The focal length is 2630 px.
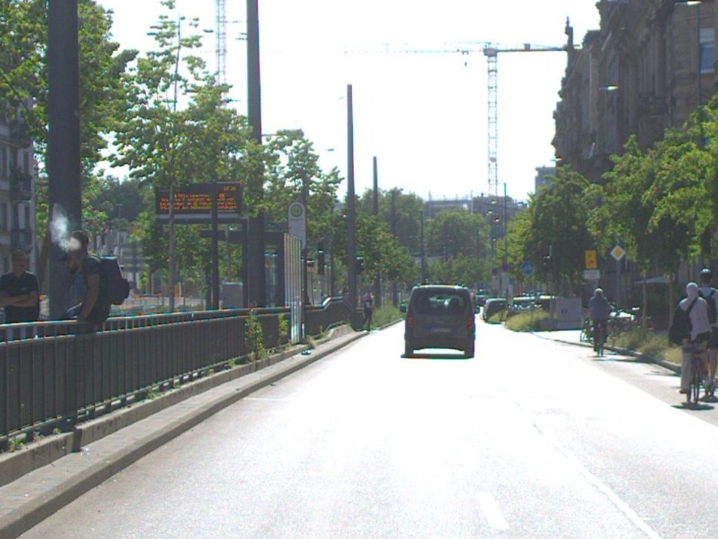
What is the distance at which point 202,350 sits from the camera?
1381 inches

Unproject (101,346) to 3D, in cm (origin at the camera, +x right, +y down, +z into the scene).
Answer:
(-240, 72, 2450)

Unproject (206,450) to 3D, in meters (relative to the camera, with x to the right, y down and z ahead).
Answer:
(-1.48, 1.74, 25.51)

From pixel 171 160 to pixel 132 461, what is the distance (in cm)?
1993

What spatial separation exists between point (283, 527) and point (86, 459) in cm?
509

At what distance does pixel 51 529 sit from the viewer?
1671 cm

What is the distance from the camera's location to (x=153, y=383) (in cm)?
2892

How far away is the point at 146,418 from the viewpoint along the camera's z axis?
27.2m

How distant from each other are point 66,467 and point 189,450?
14.7 feet

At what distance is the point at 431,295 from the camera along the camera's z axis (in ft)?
215

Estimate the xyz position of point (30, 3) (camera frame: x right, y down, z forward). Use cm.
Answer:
(-373, -299, 2991)

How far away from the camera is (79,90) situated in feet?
87.2

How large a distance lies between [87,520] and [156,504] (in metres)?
1.66

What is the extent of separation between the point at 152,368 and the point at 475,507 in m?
10.4

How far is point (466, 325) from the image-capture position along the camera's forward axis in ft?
215

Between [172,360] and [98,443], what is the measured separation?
786cm

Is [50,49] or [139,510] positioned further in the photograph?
[50,49]

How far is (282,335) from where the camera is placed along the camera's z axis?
164 ft

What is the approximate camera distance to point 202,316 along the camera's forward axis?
35.1 metres
